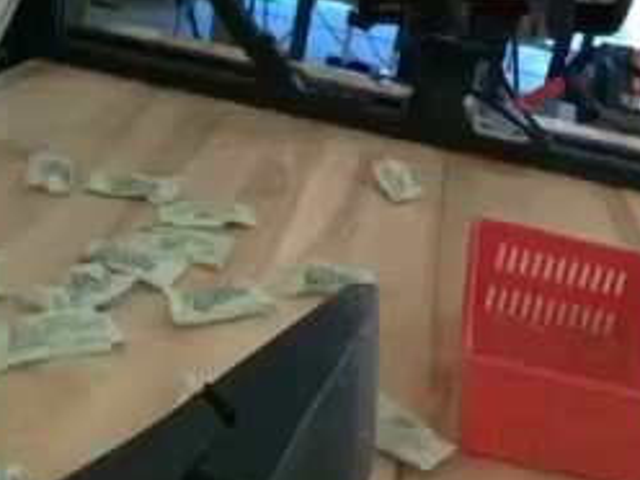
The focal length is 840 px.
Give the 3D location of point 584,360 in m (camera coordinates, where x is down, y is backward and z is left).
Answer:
(0.066, -0.451, -0.146)

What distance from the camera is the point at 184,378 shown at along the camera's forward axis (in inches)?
15.47

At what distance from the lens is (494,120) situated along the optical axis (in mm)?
764

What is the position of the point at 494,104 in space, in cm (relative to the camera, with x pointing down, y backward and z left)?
(-12.6, -76.5, -16.3)

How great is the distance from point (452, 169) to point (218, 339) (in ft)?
1.11

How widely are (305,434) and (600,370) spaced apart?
0.40m

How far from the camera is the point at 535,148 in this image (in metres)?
0.74

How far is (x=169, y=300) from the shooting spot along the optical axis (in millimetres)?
445

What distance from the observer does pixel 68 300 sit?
0.43 meters

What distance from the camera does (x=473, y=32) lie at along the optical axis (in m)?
0.56

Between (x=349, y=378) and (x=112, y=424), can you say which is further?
(x=112, y=424)

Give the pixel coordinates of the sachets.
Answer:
[114, 285]

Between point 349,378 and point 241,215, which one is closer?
point 349,378

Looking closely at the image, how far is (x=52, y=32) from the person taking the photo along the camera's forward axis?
2.526 ft

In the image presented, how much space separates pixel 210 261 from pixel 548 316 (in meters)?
0.19

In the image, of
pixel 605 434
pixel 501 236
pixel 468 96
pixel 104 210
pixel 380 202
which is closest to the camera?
pixel 605 434

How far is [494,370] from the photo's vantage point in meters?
0.34

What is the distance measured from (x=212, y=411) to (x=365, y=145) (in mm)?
655

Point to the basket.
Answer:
(558, 347)
